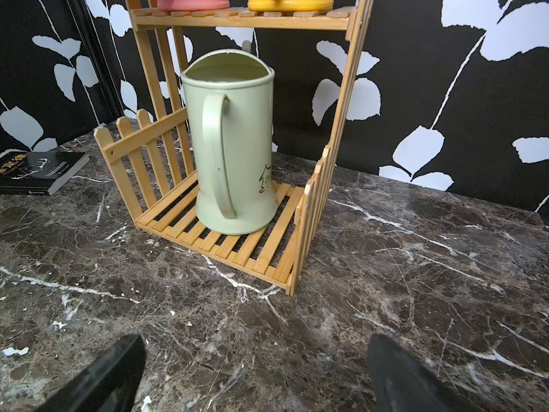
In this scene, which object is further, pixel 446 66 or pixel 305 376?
pixel 446 66

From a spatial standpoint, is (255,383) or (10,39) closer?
(255,383)

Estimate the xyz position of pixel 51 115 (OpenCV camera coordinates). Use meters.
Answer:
(-0.631, -0.238, 0.597)

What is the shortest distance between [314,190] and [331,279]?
0.157 meters

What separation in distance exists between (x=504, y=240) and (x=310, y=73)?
0.447 meters

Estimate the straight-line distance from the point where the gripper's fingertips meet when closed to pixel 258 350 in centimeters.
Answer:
20.2

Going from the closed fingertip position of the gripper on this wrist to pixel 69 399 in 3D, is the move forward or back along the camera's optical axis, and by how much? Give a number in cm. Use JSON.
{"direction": "back", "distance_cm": 3.8}

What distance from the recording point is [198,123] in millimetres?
263

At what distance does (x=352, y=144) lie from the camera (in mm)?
548

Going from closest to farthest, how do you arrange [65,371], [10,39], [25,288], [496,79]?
[65,371] < [25,288] < [496,79] < [10,39]

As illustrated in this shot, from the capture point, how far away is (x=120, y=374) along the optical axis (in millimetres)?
73

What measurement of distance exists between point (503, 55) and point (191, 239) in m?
0.548

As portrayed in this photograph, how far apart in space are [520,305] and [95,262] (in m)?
0.606

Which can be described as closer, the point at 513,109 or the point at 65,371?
the point at 65,371

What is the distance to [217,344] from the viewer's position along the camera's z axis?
0.875ft

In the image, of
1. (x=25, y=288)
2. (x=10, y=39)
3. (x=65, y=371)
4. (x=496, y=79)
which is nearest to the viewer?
(x=65, y=371)

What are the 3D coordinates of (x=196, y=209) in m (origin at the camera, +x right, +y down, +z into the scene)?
(-0.129, 0.006, 0.369)

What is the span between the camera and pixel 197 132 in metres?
0.273

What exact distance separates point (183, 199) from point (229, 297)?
20.0 centimetres

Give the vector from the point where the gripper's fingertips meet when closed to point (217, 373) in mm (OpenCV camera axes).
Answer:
(-54, 119, 151)

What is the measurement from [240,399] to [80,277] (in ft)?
0.919

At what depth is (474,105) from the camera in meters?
0.437

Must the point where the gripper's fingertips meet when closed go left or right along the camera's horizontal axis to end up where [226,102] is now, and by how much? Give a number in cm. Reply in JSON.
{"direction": "left", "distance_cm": 4.1}

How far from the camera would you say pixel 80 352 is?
24.5cm

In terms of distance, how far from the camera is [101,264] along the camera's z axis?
0.334 meters

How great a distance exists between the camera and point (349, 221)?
1.429ft

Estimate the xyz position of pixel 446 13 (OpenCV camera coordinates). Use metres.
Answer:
(0.263, -0.277, 0.391)
